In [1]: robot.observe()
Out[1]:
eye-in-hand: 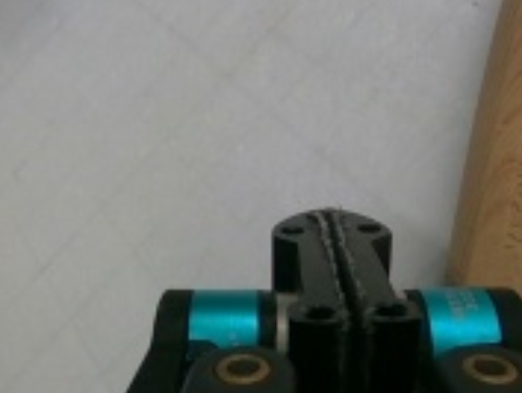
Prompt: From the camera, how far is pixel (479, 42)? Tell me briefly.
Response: Around 13.9 cm.

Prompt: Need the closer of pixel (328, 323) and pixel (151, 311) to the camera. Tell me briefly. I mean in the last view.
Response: Pixel (328, 323) is the nearer one.

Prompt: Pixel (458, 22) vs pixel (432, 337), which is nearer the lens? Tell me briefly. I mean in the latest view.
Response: Pixel (432, 337) is in front.

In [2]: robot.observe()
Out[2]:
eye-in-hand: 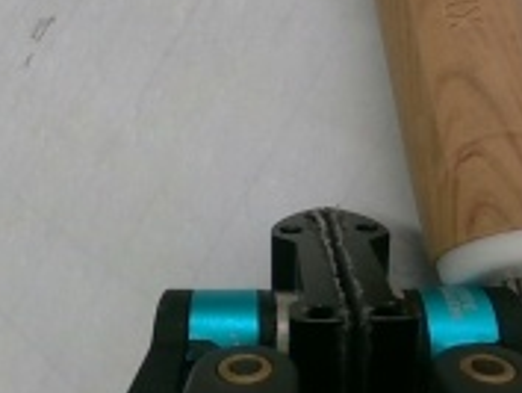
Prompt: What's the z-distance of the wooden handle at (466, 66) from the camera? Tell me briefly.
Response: Approximately 9.3 cm.

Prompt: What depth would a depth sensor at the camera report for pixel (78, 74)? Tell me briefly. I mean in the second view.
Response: It's about 16.1 cm away.

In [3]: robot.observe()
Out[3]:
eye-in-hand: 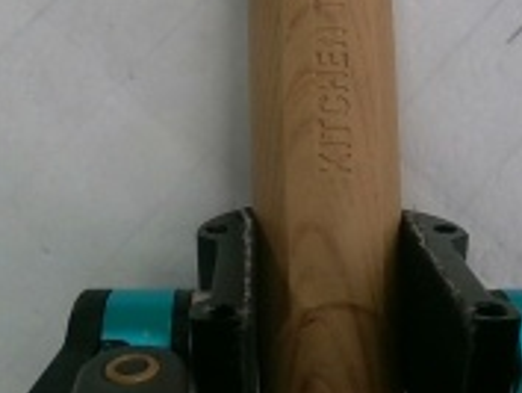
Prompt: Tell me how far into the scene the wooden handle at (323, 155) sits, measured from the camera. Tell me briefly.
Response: About 8.4 cm.

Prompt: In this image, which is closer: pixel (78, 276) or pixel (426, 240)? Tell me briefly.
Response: I'd say pixel (426, 240).

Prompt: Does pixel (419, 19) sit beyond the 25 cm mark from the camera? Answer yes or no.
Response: no

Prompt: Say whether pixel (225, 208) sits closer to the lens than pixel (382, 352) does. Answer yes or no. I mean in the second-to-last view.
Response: no

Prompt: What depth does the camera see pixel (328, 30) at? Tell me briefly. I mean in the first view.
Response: About 16.1 cm.

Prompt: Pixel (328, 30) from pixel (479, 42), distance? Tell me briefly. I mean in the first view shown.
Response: About 3.8 cm.

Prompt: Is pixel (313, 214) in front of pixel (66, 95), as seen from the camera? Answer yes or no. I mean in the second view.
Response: yes

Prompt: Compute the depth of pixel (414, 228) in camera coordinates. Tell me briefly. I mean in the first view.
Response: It's 12.7 cm away.

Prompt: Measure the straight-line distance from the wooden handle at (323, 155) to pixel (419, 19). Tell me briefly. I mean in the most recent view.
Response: 4.7 cm or so.

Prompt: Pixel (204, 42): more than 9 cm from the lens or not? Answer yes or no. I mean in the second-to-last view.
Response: yes

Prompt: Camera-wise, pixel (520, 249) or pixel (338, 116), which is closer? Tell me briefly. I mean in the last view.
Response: Pretty sure it's pixel (338, 116).

